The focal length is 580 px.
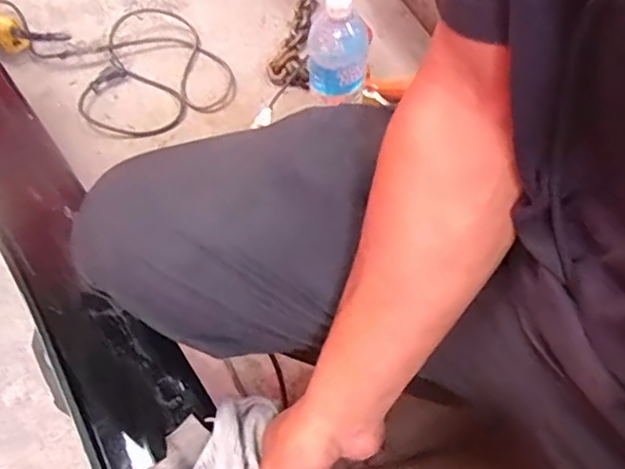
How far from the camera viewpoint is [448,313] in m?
0.384

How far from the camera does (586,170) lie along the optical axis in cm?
29.7

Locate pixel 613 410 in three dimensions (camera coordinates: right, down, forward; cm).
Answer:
(17.6, 10.3, 34.6)

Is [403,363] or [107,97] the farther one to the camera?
[107,97]

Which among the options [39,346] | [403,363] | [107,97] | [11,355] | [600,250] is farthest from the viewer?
[107,97]

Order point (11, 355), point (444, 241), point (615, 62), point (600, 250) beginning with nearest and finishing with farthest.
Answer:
1. point (615, 62)
2. point (600, 250)
3. point (444, 241)
4. point (11, 355)

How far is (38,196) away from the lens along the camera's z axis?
24.51 inches

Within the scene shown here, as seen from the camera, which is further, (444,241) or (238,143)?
(238,143)

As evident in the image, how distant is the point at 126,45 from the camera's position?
1026 millimetres

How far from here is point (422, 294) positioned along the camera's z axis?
36.8 cm

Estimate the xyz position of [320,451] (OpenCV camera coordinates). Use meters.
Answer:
(0.005, 0.153, 0.414)

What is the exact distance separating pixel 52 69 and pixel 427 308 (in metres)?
0.893

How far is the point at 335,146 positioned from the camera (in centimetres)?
42.0

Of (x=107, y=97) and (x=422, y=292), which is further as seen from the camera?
(x=107, y=97)

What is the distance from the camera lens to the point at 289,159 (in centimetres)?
41.4

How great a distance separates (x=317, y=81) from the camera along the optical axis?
75.7 cm

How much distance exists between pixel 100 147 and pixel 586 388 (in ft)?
2.580

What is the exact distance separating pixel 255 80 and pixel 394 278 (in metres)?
0.680

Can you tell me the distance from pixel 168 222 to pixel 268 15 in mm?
768

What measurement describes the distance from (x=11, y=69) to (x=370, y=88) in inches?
24.47

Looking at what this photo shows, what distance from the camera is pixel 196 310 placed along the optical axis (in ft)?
1.372

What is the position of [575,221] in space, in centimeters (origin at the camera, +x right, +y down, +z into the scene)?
(14.4, -0.8, 32.0)

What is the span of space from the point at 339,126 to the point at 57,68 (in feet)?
2.554
